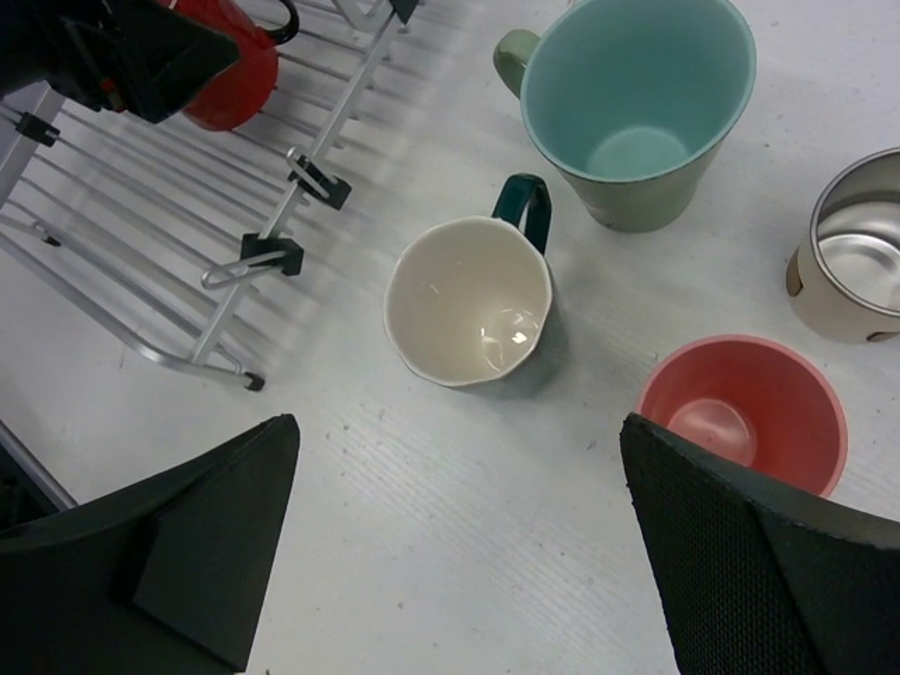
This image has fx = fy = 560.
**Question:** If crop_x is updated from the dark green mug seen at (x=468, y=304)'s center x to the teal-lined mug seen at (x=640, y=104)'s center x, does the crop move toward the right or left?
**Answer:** right

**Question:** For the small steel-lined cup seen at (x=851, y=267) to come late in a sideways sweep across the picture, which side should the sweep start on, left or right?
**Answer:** left

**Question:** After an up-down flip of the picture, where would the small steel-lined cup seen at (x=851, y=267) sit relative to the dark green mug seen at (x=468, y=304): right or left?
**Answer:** right

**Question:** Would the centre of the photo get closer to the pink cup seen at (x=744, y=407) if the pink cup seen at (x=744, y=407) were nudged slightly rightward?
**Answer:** no

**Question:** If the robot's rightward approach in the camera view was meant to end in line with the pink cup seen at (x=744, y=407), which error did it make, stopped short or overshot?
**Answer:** stopped short

